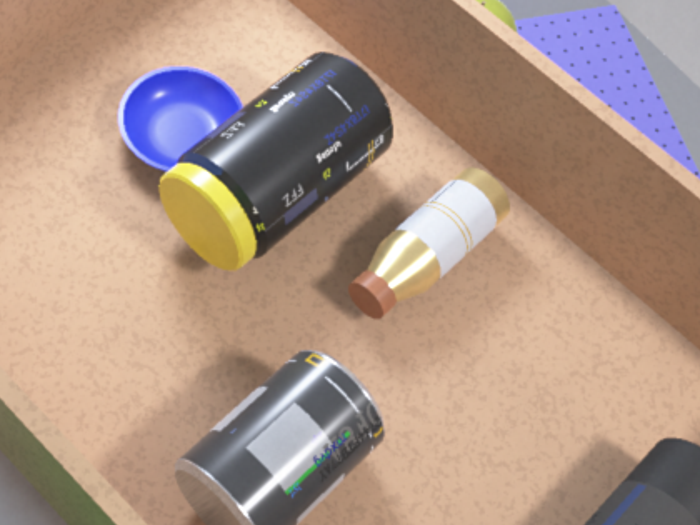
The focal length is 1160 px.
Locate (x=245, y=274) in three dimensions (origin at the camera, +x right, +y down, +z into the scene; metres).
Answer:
(-0.070, 0.008, 0.780)

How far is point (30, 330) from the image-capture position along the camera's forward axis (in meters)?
0.732

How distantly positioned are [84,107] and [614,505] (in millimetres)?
440

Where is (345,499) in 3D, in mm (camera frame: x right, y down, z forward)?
(-3, 146, 723)

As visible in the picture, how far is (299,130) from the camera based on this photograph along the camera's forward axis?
73.6 centimetres

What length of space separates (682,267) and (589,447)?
13.0 cm

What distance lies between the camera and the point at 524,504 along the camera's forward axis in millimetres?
745

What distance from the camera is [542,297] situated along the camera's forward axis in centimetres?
81.6

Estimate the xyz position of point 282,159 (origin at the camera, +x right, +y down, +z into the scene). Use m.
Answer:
(-0.042, -0.065, 0.726)

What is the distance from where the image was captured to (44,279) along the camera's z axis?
0.750 m

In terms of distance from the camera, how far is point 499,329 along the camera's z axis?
798mm

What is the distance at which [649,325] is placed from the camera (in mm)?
821

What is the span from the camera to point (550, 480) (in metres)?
0.755

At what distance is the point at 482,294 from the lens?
2.651 ft

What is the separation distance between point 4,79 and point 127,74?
0.089 metres
